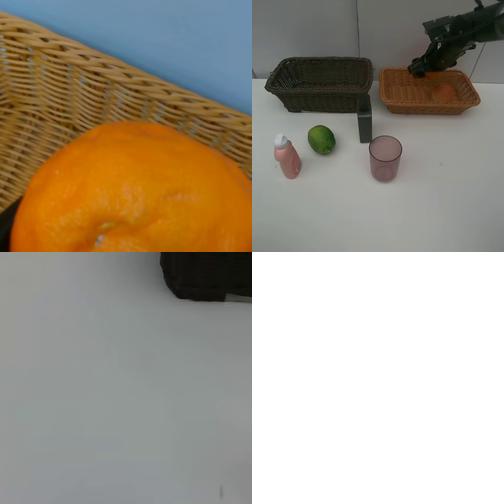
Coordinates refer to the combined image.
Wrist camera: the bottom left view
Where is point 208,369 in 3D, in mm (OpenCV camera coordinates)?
(78, -9, 460)

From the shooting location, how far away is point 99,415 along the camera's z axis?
42.6cm

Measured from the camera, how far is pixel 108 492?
0.381 meters

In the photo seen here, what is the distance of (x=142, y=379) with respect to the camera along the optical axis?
0.451m

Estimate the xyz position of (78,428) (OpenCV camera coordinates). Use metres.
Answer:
(-0.042, 0.045, 0.417)

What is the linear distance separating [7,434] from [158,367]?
6.12 inches

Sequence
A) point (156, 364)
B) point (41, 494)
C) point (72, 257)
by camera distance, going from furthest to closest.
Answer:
1. point (72, 257)
2. point (156, 364)
3. point (41, 494)

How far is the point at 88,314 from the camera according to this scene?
500mm

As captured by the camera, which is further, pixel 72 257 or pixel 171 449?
pixel 72 257

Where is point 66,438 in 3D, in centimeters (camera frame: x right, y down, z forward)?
(-5.2, 5.3, 41.1)

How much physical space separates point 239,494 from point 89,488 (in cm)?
11.9

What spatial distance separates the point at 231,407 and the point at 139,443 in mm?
91

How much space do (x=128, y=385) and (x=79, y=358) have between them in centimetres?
5.7

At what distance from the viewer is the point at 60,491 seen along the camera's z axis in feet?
1.251

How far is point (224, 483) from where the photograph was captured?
0.390m

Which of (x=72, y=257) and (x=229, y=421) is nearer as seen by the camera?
(x=229, y=421)

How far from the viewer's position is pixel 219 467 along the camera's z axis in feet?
1.306

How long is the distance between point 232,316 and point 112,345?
12.9 cm

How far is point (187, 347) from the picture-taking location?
0.475 metres

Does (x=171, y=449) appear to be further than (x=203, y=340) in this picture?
No

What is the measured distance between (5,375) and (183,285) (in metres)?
0.202

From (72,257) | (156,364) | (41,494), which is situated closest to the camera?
(41,494)

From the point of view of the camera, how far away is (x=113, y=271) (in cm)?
54.0
